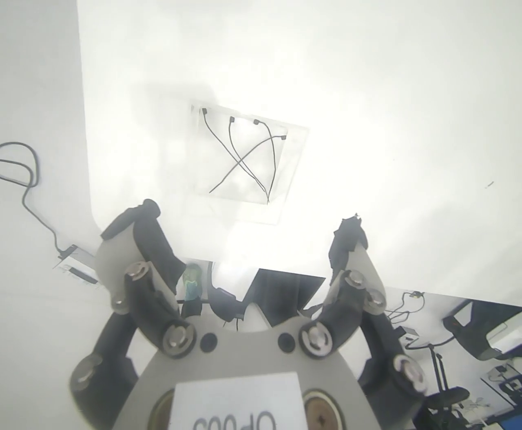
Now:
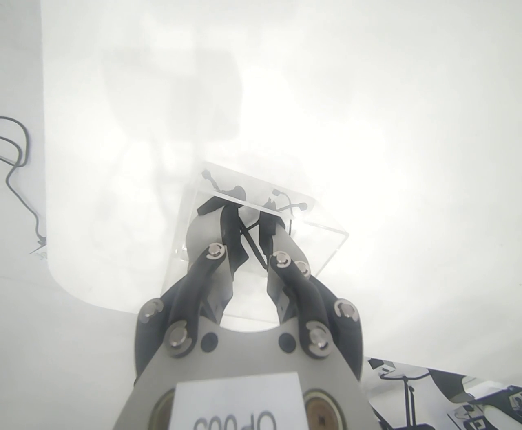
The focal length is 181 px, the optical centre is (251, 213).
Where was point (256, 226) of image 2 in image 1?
[247, 157]
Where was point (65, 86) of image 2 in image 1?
[96, 55]
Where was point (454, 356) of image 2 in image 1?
[450, 277]
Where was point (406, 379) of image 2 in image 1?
[432, 347]
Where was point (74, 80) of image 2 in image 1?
[102, 49]
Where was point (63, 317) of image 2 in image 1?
[92, 326]
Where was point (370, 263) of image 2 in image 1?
[348, 182]
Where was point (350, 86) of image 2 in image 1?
[297, 23]
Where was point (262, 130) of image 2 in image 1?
[239, 69]
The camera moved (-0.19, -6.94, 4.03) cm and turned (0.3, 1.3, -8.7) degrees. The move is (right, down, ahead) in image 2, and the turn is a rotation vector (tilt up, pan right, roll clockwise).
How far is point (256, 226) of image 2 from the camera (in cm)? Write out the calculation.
In image 1: (247, 157)
Lens distortion: small
Corrected for the turn = (247, 157) rotated by (-0.3, -1.3, 8.7) degrees = (251, 158)
Shift in y = 158 − 226 = -68 px
Pixels from centre = 158 − 213 = -55 px
Depth = (focal length × move down − pixels from centre × move ahead) ÷ shift = (181 × (-6.94) − (-55) × 4.03) ÷ (-68) = (-1256.14 − (-221.65)) ÷ (-68) = -1034.49 ÷ (-68) = 15.2 cm
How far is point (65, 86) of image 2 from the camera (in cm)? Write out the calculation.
In image 1: (96, 55)
Lens distortion: small
Corrected for the turn = (96, 55) rotated by (-0.3, -1.3, 8.7) degrees = (116, 32)
Shift in y = 32 − 86 = -54 px
Pixels from centre = 32 − 213 = -181 px
Depth = (focal length × move down − pixels from centre × move ahead) ÷ shift = (181 × (-6.94) − (-181) × 4.03) ÷ (-54) = (-1256.14 − (-729.43)) ÷ (-54) = -526.71 ÷ (-54) = 9.8 cm
